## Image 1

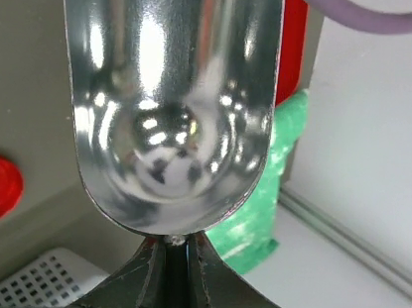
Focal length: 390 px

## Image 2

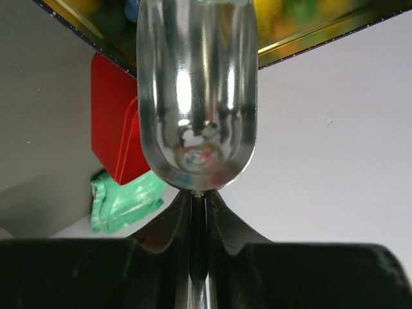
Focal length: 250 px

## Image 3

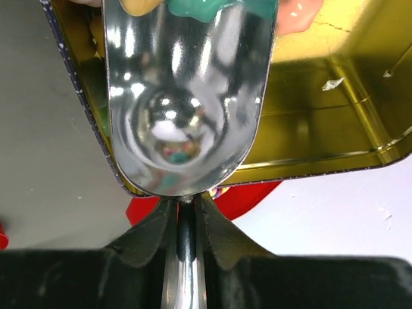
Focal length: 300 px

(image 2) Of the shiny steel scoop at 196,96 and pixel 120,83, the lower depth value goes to the shiny steel scoop at 196,96.
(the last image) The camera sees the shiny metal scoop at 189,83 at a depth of 108 millimeters.
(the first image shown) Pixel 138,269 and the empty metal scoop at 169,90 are 52 millimeters apart.
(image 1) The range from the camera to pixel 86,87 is 110 millimeters.
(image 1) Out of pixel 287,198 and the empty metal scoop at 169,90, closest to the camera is the empty metal scoop at 169,90.
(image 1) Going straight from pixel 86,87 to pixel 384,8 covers 469 millimeters.
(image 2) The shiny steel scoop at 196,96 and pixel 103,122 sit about 166 millimeters from each other.
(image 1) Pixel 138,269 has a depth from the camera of 96 millimeters.
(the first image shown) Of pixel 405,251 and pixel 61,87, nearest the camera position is pixel 61,87.
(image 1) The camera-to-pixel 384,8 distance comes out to 480 millimeters.
